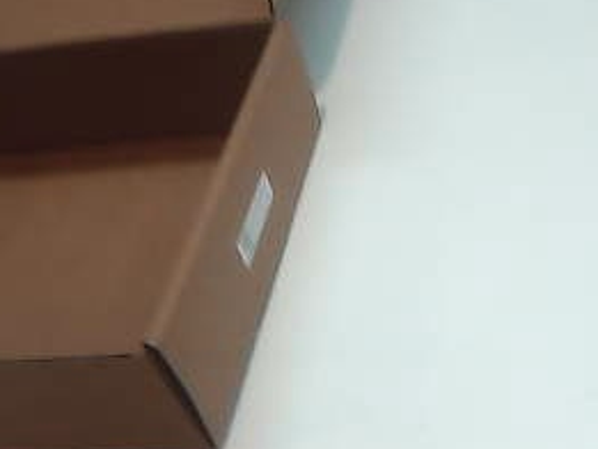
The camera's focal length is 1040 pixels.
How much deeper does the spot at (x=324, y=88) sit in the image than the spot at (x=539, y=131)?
7.4 cm.
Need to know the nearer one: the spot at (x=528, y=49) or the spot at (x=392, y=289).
The spot at (x=392, y=289).
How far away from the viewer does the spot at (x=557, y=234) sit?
40.0 cm.
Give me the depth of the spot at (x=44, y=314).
46.0 cm.
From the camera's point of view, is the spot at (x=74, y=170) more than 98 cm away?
No.
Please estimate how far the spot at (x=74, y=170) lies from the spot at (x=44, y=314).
9.5 cm.
